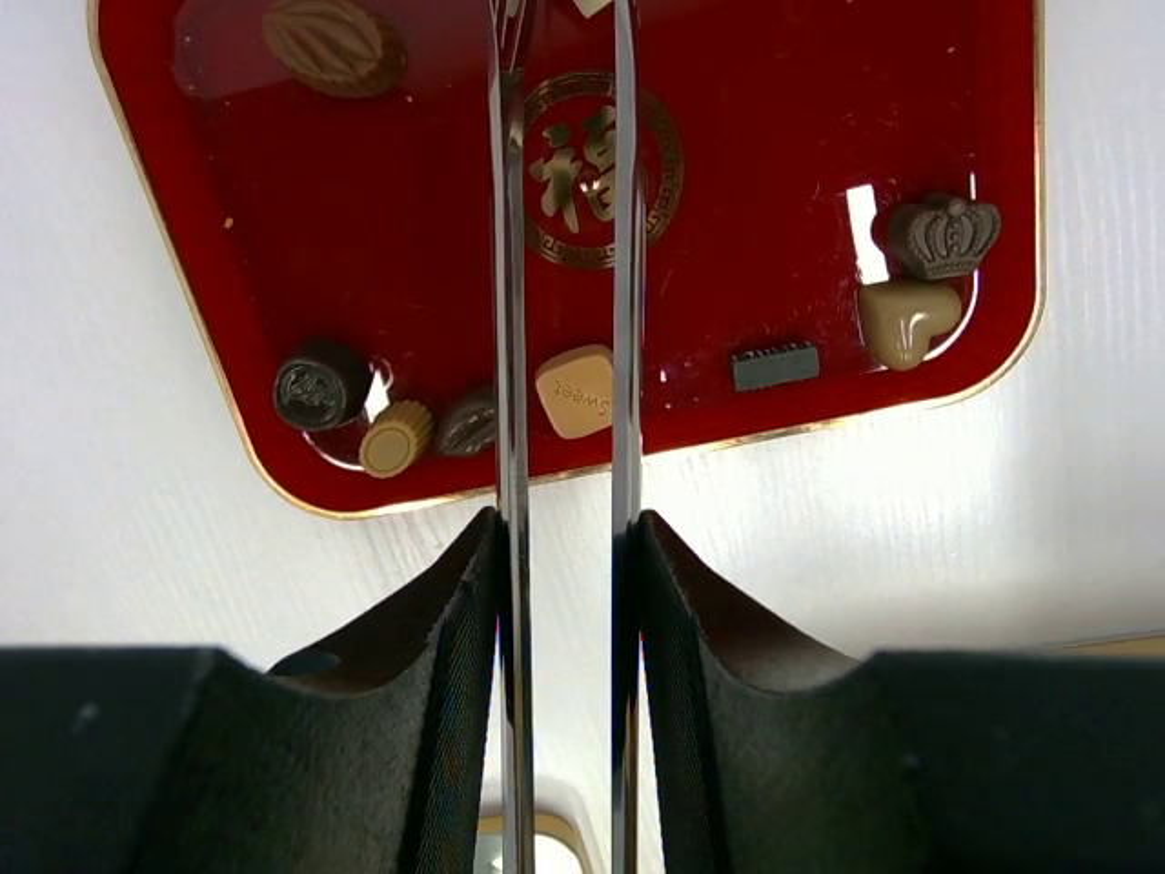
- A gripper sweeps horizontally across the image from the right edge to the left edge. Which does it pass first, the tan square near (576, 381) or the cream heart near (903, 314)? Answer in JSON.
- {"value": "the cream heart"}
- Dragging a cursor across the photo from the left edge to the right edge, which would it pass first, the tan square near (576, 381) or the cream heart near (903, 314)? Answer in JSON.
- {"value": "the tan square"}
